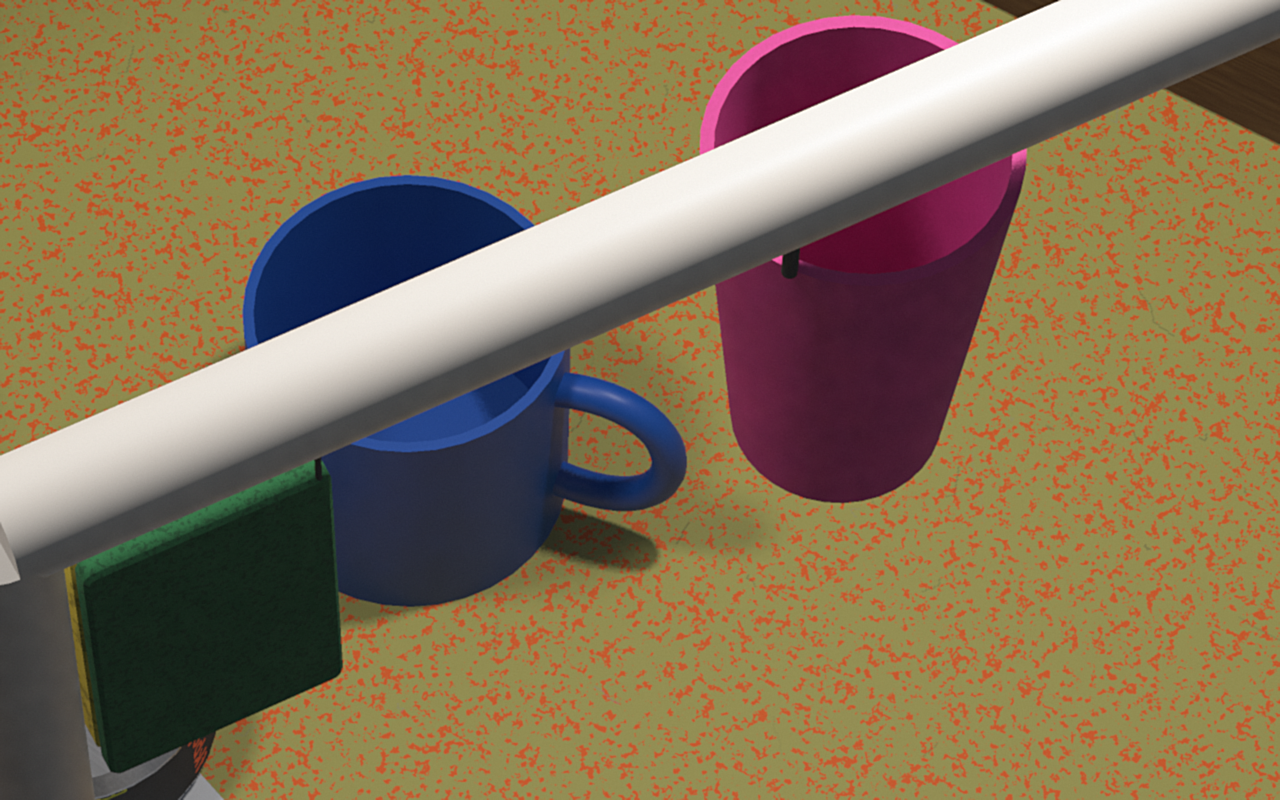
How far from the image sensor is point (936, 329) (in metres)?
1.17

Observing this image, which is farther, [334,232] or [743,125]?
[334,232]

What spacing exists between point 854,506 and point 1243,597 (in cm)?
11.3

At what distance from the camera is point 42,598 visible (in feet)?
3.53

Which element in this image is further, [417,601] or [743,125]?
[417,601]

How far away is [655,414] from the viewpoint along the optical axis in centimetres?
149.3

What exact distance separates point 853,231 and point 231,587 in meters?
0.18

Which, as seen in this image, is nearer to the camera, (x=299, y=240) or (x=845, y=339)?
(x=845, y=339)

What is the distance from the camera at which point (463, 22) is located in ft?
5.40

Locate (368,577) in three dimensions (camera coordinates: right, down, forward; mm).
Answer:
(-76, 50, 1528)

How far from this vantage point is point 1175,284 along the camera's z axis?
5.256 feet

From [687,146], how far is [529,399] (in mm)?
171

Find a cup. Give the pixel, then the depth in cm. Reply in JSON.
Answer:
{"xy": [844, 341], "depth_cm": 116.8}

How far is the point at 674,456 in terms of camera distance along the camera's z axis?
150.1 cm

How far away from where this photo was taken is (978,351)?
1.59 metres

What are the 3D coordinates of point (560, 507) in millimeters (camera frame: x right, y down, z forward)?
(-23, 31, 1554)

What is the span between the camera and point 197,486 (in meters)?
1.07

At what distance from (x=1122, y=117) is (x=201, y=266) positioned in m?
0.28
